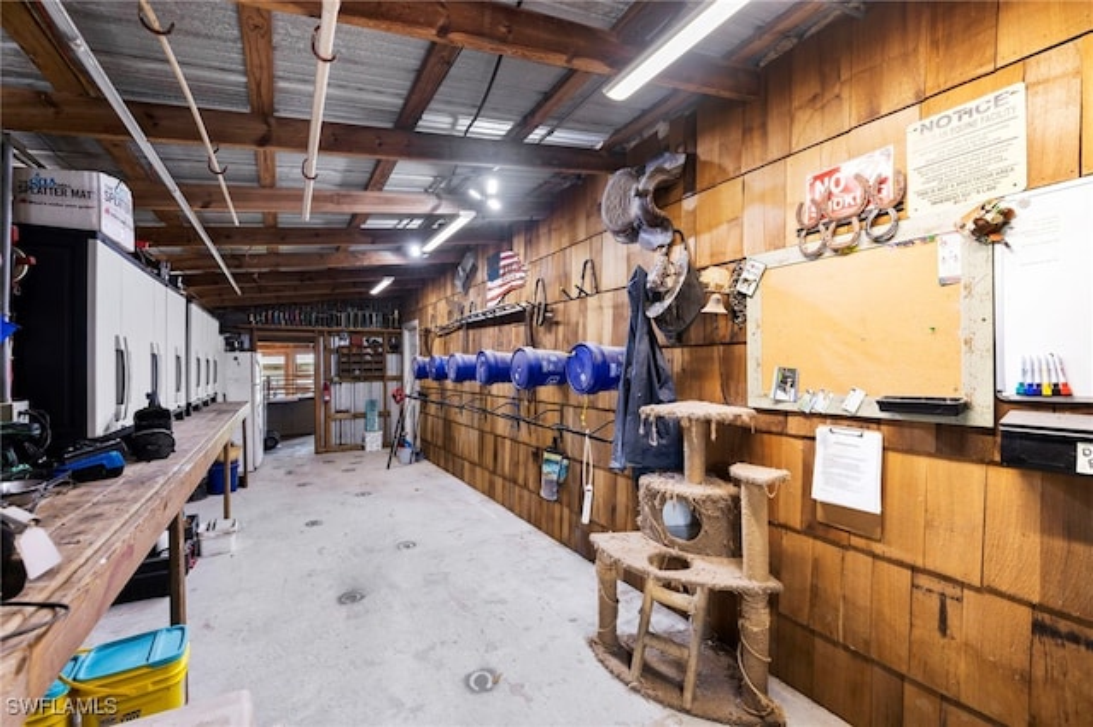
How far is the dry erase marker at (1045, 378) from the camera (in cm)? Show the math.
Edges: (1043, 355), (1045, 397)
Physical span parallel to the image plane ≈ 13.2 cm
Span in the image = √((1045 − 1043)² + (397 − 355)²) = 42 px
Focal length ≈ 480 px
Depth = focal length × physical span ÷ span in the image = 480 × 13.2 ÷ 42 = 150.9 cm
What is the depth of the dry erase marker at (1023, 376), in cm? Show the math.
Edges: (1027, 356), (1020, 396)
Physical span parallel to the image plane ≈ 13.1 cm
Span in the image = √((1027 − 1020)² + (396 − 356)²) = 41 px
Depth = focal length × physical span ÷ span in the image = 480 × 13.1 ÷ 41 = 153.4 cm
